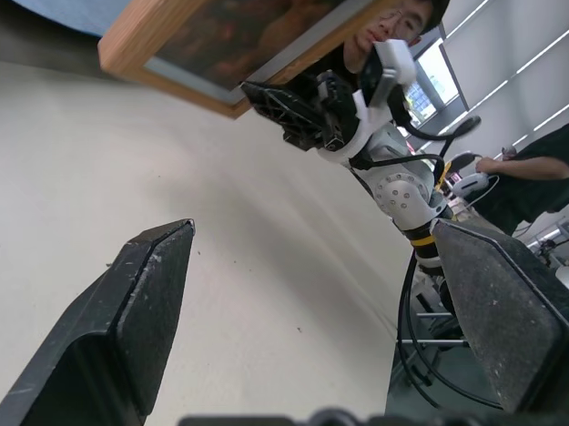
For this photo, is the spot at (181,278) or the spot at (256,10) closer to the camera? The spot at (181,278).
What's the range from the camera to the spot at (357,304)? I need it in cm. 40.7 centimeters.
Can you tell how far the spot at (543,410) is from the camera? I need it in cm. 6.2 centimeters.
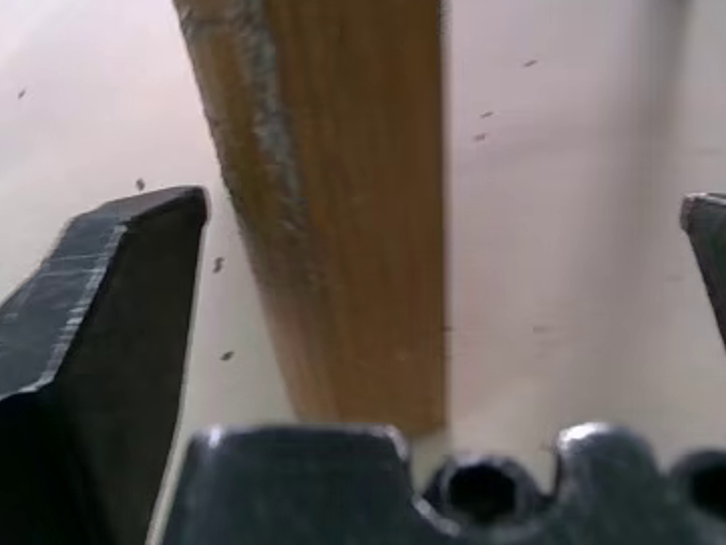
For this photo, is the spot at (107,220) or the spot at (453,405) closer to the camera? The spot at (107,220).
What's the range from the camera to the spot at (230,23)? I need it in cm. 7.9 centimeters.
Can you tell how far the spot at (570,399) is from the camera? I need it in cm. 13.1 centimeters.
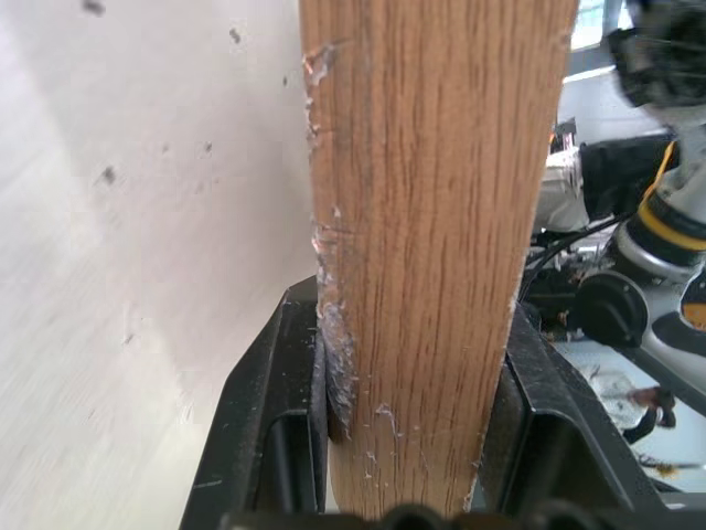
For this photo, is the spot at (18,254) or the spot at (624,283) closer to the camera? The spot at (18,254).
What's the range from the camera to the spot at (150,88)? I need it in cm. 13.8 centimeters.
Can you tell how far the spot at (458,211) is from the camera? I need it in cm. 5.4 centimeters.
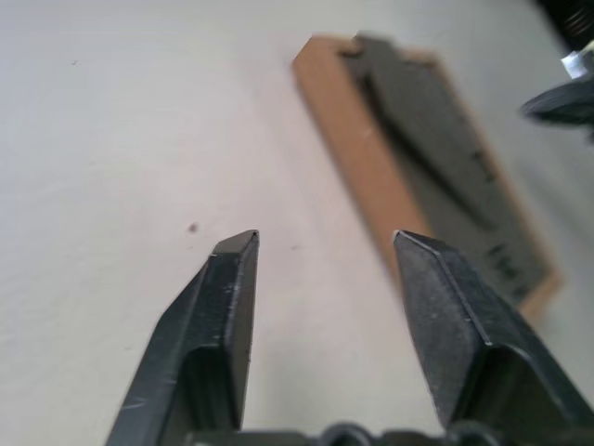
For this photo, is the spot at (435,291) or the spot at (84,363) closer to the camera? The spot at (435,291).
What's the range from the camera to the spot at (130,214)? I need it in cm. 13.9 centimeters.
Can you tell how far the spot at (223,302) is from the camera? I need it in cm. 6.8 centimeters.
